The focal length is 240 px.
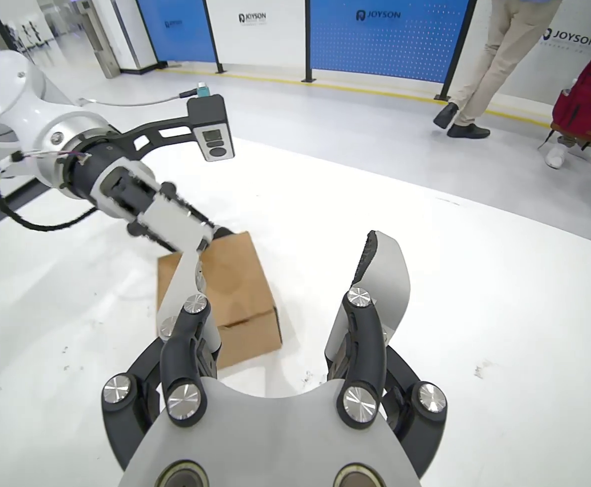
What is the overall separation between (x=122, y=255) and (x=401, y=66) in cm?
274.6

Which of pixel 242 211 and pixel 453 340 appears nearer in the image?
pixel 453 340

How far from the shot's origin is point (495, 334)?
8.71 inches

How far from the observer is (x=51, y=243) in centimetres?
32.4

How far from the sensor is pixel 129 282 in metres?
0.28

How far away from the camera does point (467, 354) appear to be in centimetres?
21.2

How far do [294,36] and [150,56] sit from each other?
91.17 inches

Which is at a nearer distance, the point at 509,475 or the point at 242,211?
the point at 509,475

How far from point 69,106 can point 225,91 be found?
2939mm

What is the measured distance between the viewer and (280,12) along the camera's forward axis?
89.07 inches

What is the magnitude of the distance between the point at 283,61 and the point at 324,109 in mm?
1076

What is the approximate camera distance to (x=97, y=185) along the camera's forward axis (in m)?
0.17

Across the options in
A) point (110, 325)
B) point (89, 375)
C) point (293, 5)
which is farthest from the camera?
point (293, 5)

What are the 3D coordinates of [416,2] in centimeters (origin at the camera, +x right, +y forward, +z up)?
(98.0, 177.5, 195.0)

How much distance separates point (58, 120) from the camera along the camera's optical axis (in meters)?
0.17

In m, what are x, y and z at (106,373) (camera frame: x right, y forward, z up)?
(-0.179, 0.211, -0.124)

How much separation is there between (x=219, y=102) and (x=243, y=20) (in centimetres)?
328.6

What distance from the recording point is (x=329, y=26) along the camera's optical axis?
85.25 inches

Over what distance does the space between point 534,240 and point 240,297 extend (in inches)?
14.10

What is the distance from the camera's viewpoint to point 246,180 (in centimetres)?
39.4

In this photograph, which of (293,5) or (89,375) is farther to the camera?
(293,5)

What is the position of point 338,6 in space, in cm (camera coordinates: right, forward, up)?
(38.6, 201.9, 215.4)

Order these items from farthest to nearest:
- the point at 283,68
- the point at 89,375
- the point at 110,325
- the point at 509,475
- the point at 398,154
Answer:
the point at 283,68 → the point at 398,154 → the point at 110,325 → the point at 89,375 → the point at 509,475
